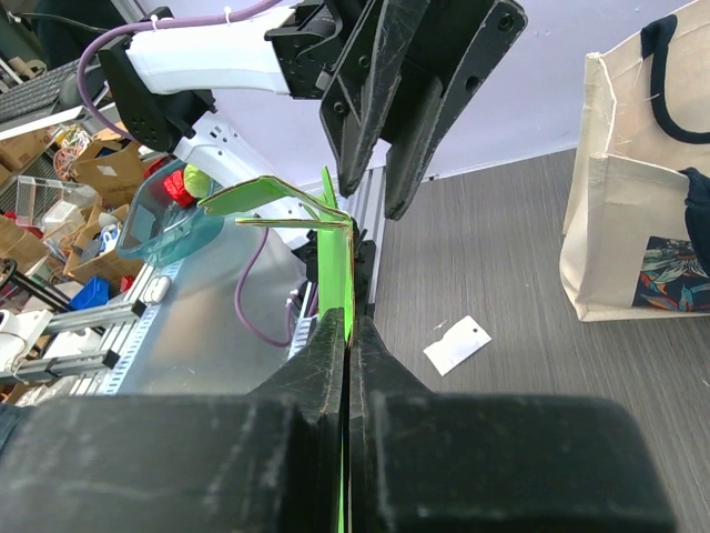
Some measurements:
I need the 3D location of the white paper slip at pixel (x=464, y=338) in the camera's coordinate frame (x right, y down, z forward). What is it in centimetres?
(13.8, 9.2, 55.8)

